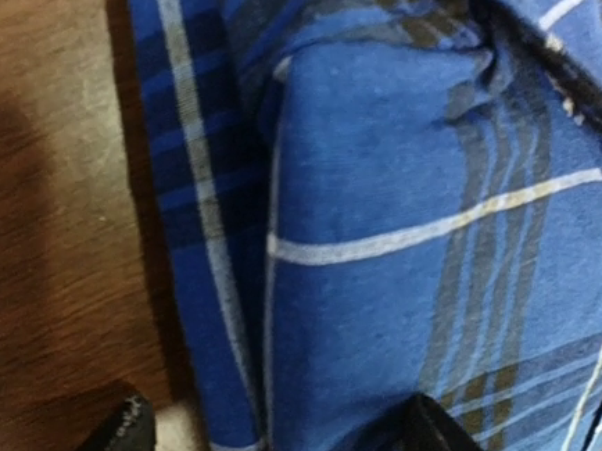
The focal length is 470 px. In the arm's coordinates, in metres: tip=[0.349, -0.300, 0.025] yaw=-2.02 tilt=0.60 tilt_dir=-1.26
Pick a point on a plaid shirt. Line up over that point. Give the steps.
Plaid shirt: pixel (425, 172)
Going straight down, the gripper lands at: (280, 422)
Error right in the image ≈ 0.014 m
Error up in the image ≈ 0.054 m
Image right, in the arm's axes = (cos(yaw), sin(yaw)) = (cos(-2.02), sin(-2.02)) = (-0.434, -0.901)
Image up, in the arm's axes = (-sin(yaw), cos(yaw)) = (0.901, -0.434)
Move = error right × image right + error up × image up = 0.014 × (-0.434, -0.901) + 0.054 × (0.901, -0.434) = (0.043, -0.036) m
Goal = tip + move = (0.349, -0.300) + (0.043, -0.036) = (0.392, -0.336) m
Length of the move = √(0.043² + (-0.036)²) = 0.056 m
Already lined up (within 0.02 m)? 0.056 ≥ 0.02, so no
